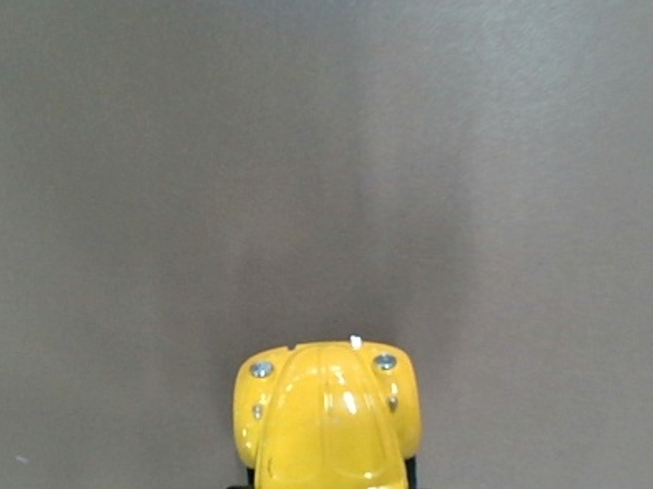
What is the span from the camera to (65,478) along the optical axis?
0.652 feet

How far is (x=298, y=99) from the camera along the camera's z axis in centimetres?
19.5

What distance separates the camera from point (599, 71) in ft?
0.621

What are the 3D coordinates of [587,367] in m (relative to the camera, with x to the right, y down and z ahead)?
(0.080, 0.038, 0.188)

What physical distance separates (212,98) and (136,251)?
0.169ft

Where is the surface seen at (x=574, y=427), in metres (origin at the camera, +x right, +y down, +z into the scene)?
(0.076, 0.056, 0.188)

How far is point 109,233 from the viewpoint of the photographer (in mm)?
199

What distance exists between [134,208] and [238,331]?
4.8 cm

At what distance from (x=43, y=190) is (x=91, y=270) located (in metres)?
0.028

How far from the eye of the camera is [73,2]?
0.200 meters

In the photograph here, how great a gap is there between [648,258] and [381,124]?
0.091 m

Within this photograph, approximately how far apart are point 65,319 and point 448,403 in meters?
0.120

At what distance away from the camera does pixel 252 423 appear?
15.8 centimetres

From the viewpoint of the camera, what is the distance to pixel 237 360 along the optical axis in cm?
19.6

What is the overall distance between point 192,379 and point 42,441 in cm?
5.1

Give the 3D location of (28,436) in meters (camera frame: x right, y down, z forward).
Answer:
(-0.092, 0.060, 0.200)

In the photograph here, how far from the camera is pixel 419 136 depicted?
0.632ft

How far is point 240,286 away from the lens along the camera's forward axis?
0.642 feet
